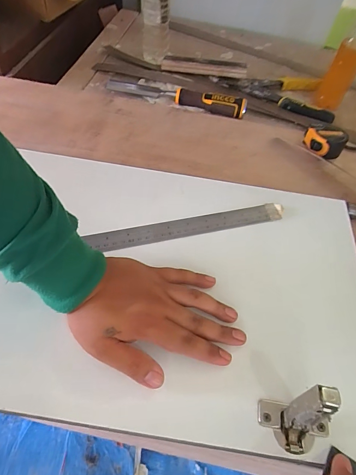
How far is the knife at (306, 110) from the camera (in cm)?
61.9
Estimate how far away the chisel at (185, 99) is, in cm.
60.3
